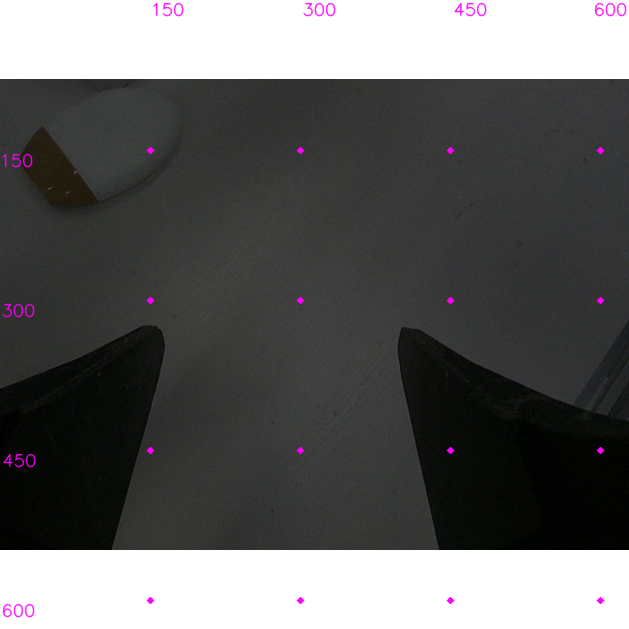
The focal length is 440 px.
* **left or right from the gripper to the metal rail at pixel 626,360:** right
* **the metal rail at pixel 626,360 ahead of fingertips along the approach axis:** 8.7 centimeters
